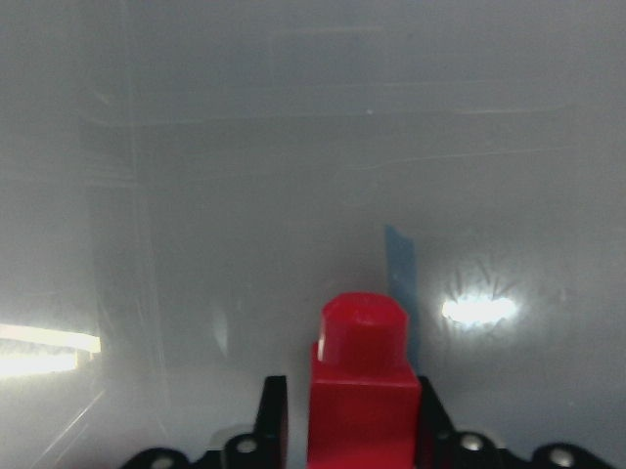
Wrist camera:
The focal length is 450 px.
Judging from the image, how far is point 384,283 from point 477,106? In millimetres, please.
Around 67 mm, point to point.

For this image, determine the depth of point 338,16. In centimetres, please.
Close to 14.6 cm.

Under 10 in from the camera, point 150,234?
yes

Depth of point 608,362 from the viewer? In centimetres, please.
16.3 cm.

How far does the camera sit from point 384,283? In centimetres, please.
I'd say 15.8 cm.

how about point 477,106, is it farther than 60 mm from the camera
yes

